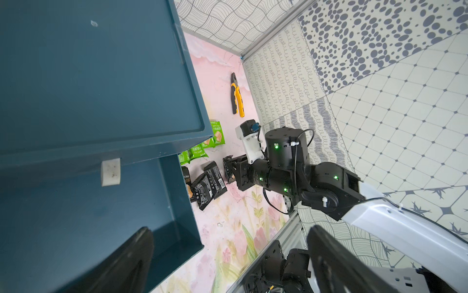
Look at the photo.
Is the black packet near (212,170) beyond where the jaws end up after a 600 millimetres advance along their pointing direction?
No.
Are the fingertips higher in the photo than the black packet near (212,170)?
No.
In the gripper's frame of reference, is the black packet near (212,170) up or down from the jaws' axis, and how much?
The gripper should go 175 millimetres down.
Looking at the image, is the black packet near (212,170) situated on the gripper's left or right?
Looks like left.
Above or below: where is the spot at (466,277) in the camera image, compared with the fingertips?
The spot at (466,277) appears below the fingertips in the camera image.
